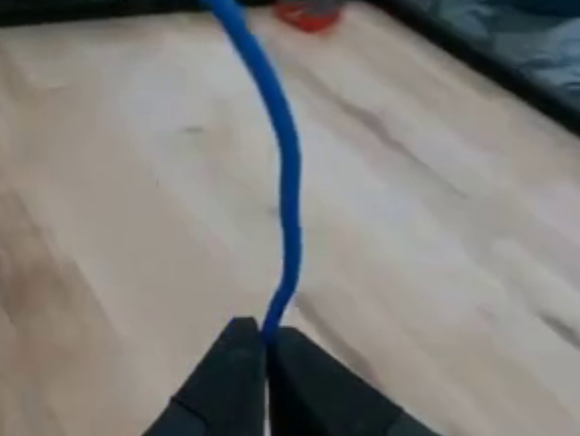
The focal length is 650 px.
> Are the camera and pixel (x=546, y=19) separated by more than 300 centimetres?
No
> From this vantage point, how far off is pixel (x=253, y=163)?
43.0 centimetres
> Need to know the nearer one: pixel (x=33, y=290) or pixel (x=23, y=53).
Pixel (x=33, y=290)
